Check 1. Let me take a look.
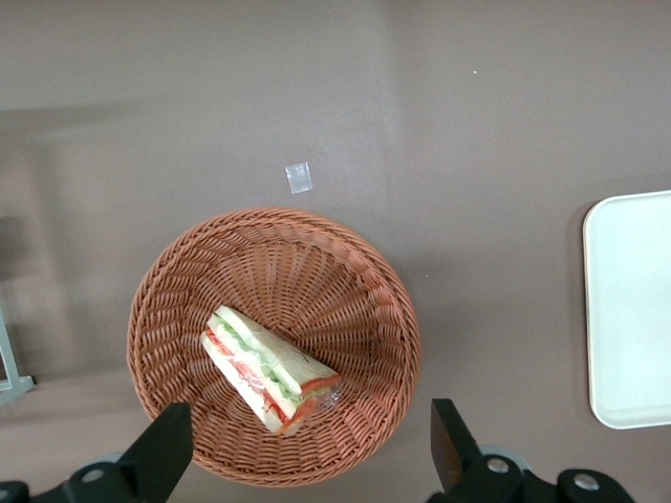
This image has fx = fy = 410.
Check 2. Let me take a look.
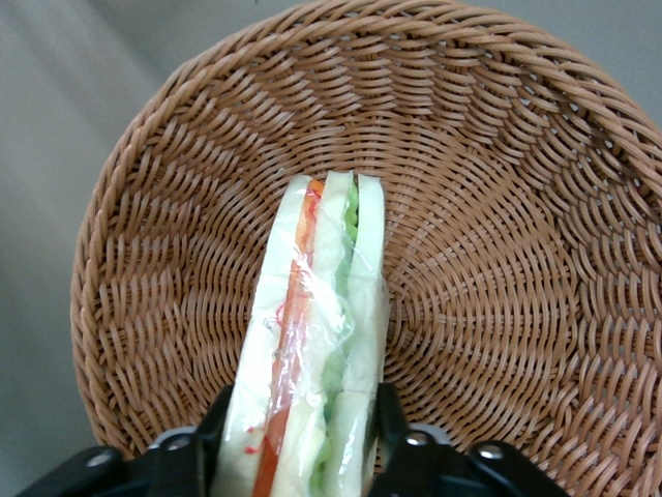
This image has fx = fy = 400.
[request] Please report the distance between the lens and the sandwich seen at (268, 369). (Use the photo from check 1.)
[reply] 0.364 m
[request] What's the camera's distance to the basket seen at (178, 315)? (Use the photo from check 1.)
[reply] 0.447 m
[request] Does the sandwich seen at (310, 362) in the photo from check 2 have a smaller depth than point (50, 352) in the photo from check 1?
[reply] yes
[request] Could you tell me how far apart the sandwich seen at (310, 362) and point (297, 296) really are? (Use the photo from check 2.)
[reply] 0.026 m
